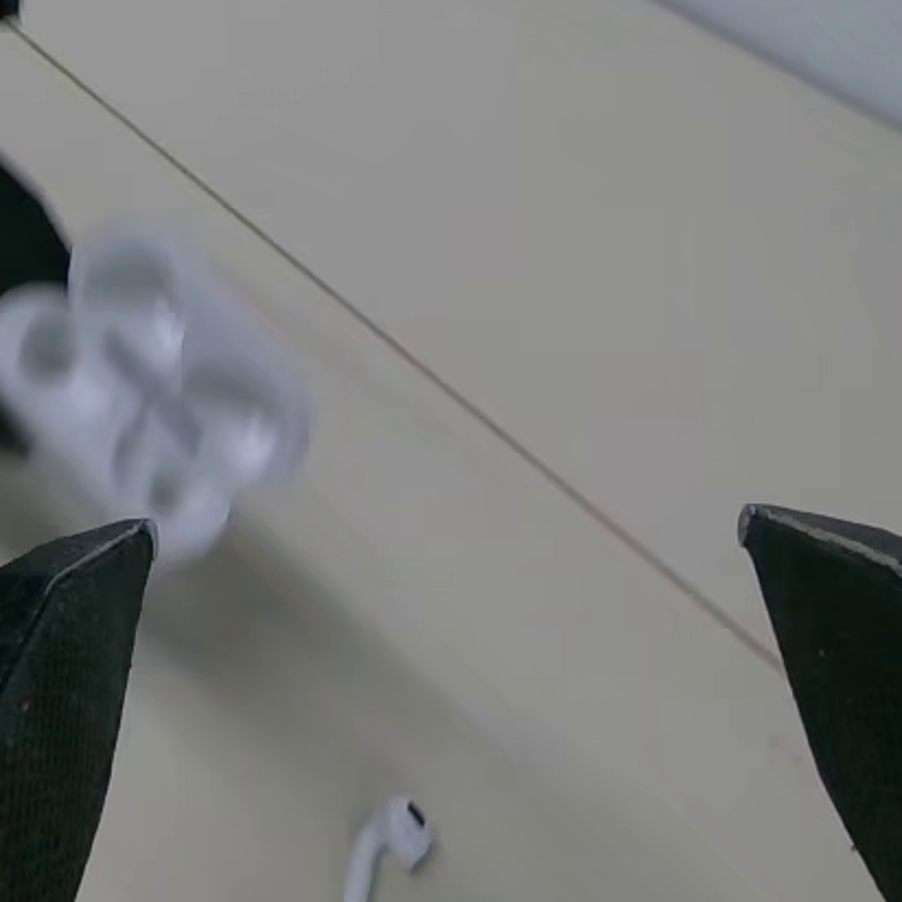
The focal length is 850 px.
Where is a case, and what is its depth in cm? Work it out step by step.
Position in the image: (152, 401)
Edges: (65, 292), (243, 491)
Size in the image = √((243 - 65)² + (491 - 292)²) = 267 px
True size ≈ 4.8 cm
Distance = focal length × true size / size in the image = 850 × 4.8 / 267 = 15.3 cm
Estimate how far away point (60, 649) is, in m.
0.07
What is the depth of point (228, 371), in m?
0.15
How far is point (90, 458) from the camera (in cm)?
14.3
